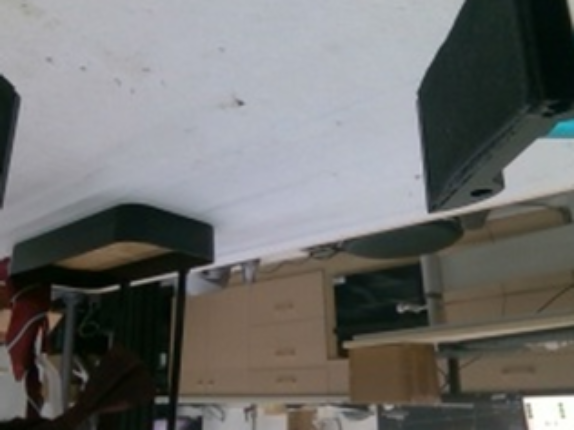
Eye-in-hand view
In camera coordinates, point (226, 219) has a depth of 43.5 centimetres.
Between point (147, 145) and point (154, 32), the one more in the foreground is point (154, 32).
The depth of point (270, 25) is 20.5 centimetres.
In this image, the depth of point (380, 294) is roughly 284.1 centimetres.
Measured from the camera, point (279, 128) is 28.7 centimetres away.
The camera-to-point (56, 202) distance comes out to 38.2 centimetres.
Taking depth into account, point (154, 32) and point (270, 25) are 4.6 centimetres apart.
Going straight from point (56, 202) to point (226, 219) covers 13.3 centimetres.
